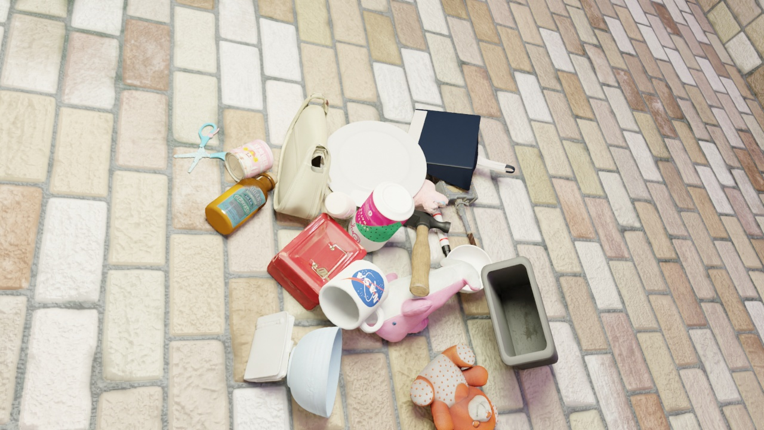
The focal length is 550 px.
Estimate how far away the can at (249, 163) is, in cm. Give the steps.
Edges: (227, 170), (271, 150)
True size parallel to the image plane: about 9.7 cm
Apparent size = sqrt((271 - 227)^2 + (170 - 150)^2) = 48 px
Depth = focal length * true size / apparent size = 550 * 9.7 / 48 = 111.1 cm
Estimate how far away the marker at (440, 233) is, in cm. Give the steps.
Edges: (436, 211), (447, 256)
True size parallel to the image plane: about 10.5 cm
Apparent size = sqrt((447 - 436)^2 + (256 - 211)^2) = 46 px
Depth = focal length * true size / apparent size = 550 * 10.5 / 46 = 125.5 cm
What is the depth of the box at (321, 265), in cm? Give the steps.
Edges: (343, 228), (284, 289)
True size parallel to the image plane: about 16.4 cm
Apparent size = sqrt((343 - 284)^2 + (289 - 228)^2) = 85 px
Depth = focal length * true size / apparent size = 550 * 16.4 / 85 = 106.1 cm
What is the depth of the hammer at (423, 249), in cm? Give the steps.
Edges: (434, 218), (410, 292)
True size parallel to the image plane: about 15.7 cm
Apparent size = sqrt((434 - 410)^2 + (292 - 218)^2) = 78 px
Depth = focal length * true size / apparent size = 550 * 15.7 / 78 = 110.7 cm
